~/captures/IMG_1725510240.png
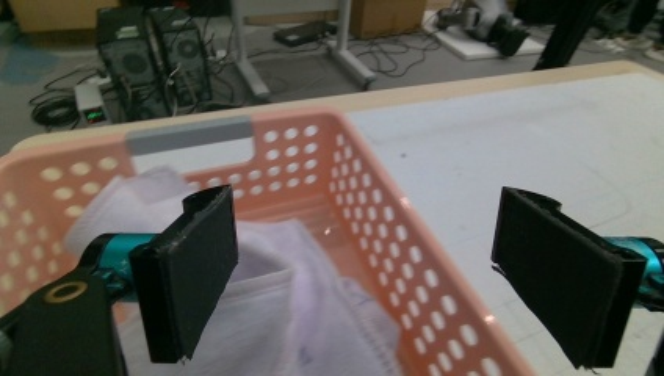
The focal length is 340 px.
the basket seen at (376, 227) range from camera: 0.22 meters
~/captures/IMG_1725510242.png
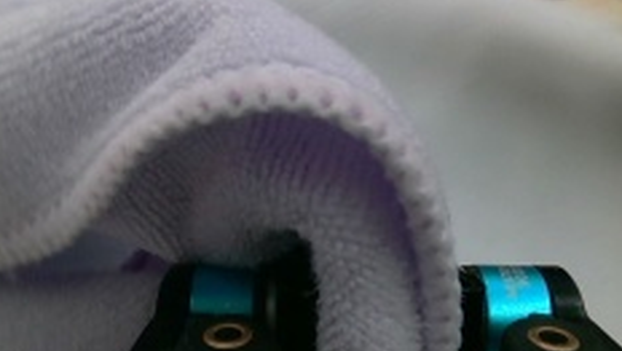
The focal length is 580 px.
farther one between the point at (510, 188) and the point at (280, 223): The point at (510, 188)
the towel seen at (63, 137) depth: 0.08 meters
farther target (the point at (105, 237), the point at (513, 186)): The point at (513, 186)
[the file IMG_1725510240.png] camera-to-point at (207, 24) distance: 2.15 meters
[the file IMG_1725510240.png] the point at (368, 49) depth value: 2.18 meters
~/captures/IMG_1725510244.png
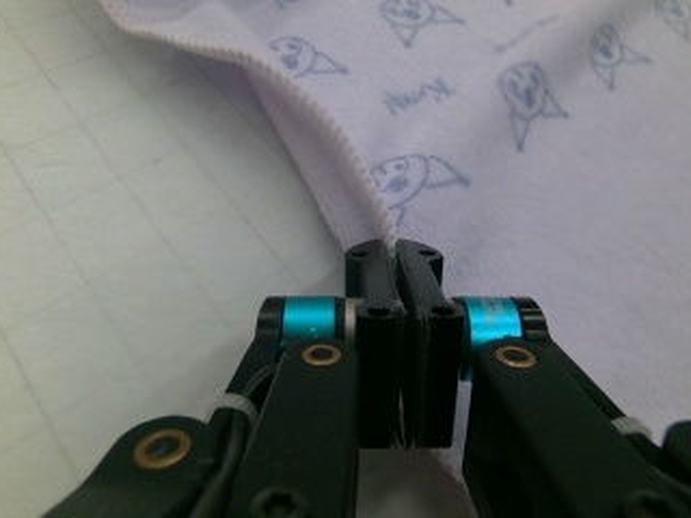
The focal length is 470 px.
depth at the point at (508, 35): 0.18 meters
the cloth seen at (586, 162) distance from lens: 0.15 meters
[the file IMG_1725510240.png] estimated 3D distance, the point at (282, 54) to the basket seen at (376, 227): 2.02 meters
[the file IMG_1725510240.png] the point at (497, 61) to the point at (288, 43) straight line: 1.35 meters
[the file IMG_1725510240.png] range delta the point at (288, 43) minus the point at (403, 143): 1.73 meters
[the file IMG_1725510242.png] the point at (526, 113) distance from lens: 0.28 meters
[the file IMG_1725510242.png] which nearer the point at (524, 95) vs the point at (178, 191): The point at (178, 191)
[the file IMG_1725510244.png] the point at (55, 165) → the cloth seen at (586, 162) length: 0.16 meters
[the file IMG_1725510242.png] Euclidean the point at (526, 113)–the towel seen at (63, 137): 0.24 meters
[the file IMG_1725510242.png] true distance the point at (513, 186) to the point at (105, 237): 0.19 meters
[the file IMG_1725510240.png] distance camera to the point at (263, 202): 0.28 meters
